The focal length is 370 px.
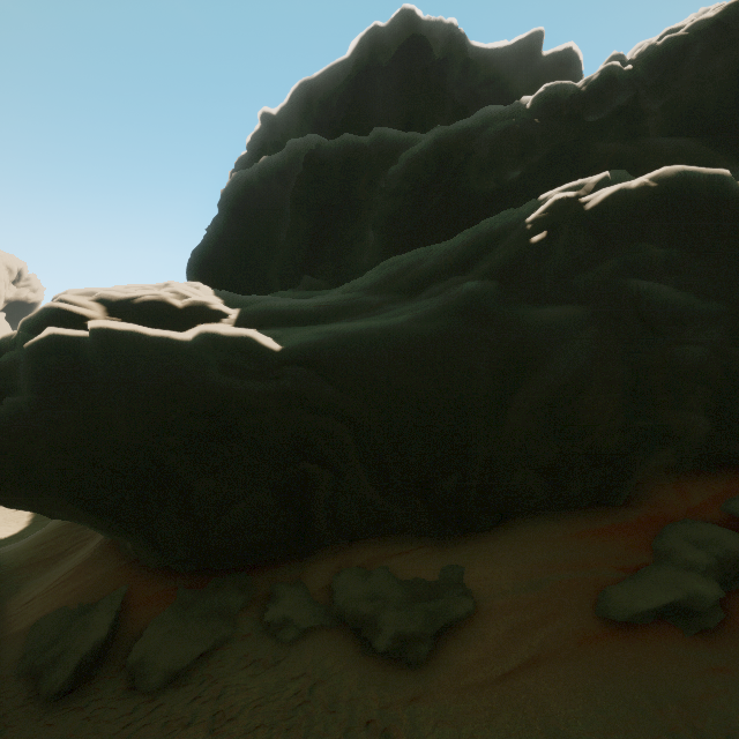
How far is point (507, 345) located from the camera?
28.9 ft

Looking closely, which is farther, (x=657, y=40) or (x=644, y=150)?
(x=657, y=40)

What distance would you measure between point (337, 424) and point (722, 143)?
21.9m

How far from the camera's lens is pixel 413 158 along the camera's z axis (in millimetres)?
23359

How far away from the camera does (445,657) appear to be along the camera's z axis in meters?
7.36

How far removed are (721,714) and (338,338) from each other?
942cm

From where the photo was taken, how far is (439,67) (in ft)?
137

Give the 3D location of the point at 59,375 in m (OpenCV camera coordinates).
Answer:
(-8.38, 0.17, 9.98)

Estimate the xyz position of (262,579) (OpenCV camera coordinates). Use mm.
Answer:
(-3171, 6221, 10969)

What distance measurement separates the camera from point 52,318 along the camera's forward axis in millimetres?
11516

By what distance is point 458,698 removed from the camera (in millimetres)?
6668

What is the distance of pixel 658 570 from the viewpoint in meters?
7.94

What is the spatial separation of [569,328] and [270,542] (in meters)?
10.4

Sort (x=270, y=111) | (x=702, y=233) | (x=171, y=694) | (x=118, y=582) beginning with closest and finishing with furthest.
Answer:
(x=171, y=694) → (x=702, y=233) → (x=118, y=582) → (x=270, y=111)

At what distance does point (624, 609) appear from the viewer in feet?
23.5

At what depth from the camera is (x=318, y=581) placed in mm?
10477

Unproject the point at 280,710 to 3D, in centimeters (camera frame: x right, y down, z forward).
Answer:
(-176, 672, 728)

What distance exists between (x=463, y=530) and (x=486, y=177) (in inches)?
733

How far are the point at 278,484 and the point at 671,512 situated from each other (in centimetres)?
1058

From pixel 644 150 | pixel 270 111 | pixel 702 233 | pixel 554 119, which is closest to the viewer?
pixel 702 233

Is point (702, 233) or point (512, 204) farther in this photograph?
point (512, 204)

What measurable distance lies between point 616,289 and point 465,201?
1437 cm

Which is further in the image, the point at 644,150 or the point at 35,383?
the point at 644,150
